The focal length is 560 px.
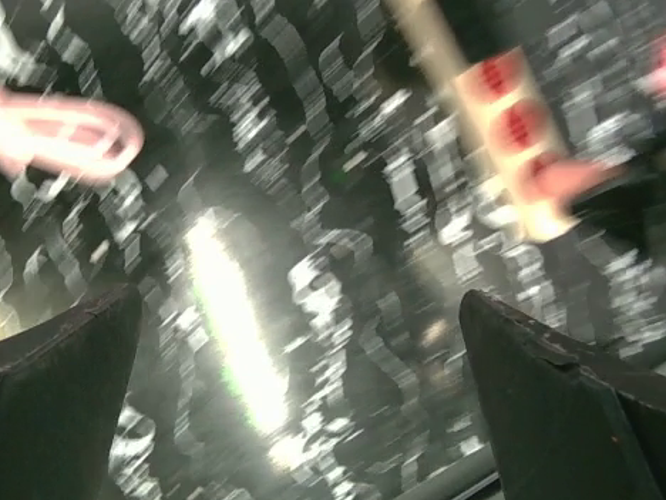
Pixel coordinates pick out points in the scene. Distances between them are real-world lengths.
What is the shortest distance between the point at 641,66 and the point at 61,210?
1.715ft

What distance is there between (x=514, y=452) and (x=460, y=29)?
36.2cm

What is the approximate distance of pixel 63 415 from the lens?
102mm

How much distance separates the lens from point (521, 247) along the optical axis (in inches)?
18.89

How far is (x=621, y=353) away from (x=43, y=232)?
502 millimetres

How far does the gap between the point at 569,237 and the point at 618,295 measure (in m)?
0.081

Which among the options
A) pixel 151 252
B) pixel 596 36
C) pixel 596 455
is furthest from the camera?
pixel 596 36

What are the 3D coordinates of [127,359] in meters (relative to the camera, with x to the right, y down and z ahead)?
(-0.053, 0.028, 0.141)

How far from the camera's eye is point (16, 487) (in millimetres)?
87

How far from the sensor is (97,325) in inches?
4.67

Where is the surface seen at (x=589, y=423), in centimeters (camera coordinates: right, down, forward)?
(3.9, 2.6, 8.7)

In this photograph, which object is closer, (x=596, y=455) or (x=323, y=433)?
(x=596, y=455)

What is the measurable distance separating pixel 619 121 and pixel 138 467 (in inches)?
19.71

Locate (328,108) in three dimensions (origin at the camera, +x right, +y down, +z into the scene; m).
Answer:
(-0.004, -0.104, 0.407)

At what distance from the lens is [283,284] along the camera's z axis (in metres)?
0.398

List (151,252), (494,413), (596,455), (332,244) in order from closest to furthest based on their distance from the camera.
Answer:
(596,455) < (494,413) < (151,252) < (332,244)

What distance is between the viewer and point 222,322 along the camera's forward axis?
0.381 meters

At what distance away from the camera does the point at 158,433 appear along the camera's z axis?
367 millimetres

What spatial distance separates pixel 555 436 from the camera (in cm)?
9.8

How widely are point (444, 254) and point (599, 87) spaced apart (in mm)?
226

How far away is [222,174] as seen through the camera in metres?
0.378

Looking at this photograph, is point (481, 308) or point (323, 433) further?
point (323, 433)

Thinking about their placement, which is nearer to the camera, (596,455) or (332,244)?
(596,455)
